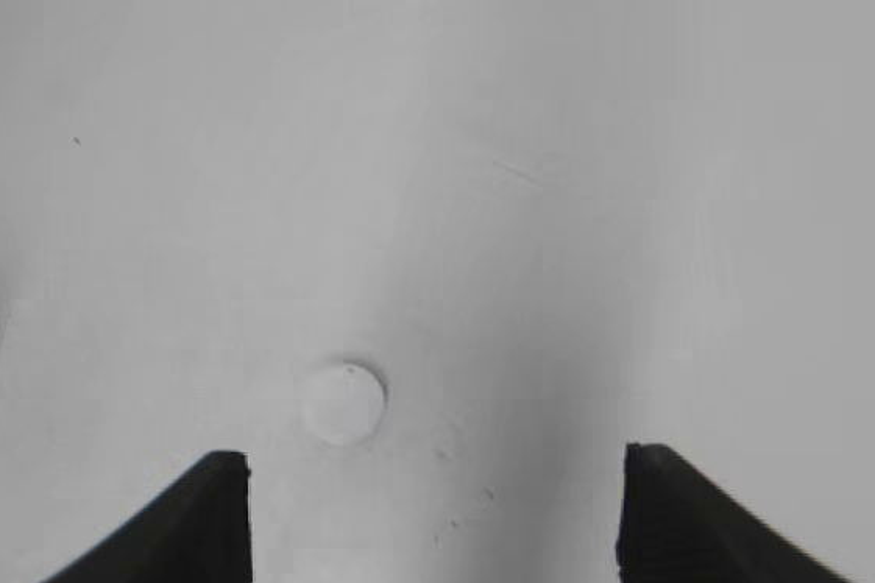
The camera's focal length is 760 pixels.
Operator: Tell me the width of the cap seen at (345, 402) in the real world. (Unit: m) Tell me briefly.
Robot: Approximately 0.040 m.
Operator: Camera distance of the cap seen at (345, 402)? (Unit: m) Tell me briefly.
Robot: 0.361 m from the camera.
